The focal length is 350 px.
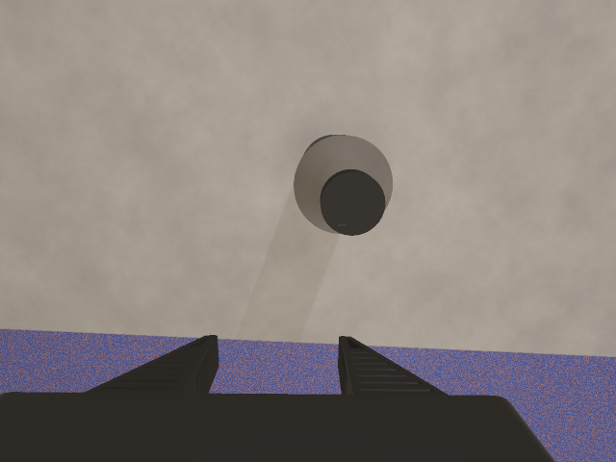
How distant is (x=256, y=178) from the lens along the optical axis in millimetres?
352

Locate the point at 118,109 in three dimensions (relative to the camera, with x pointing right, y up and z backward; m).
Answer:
(-0.181, 0.117, -0.337)

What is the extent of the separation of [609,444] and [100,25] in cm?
187.6

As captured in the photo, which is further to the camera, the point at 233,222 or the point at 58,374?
the point at 58,374

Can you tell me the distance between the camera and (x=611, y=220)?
0.357 meters

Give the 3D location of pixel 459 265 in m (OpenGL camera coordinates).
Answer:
(0.161, -0.036, -0.372)

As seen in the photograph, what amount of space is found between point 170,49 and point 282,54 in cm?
10.2

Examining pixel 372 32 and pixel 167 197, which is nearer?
pixel 372 32

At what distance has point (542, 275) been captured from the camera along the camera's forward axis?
0.374m

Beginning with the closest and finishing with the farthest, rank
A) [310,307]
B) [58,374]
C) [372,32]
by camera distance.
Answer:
[372,32] < [310,307] < [58,374]

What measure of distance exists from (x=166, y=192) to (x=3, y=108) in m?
0.171

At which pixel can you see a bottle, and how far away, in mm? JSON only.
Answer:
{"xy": [347, 190], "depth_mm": 161}

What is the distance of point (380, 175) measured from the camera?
0.196m

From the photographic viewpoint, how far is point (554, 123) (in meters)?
0.333

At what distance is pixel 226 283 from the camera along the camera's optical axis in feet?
1.257

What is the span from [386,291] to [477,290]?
9.8 cm

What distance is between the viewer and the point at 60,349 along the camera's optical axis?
1.218m

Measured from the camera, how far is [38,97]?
335 mm
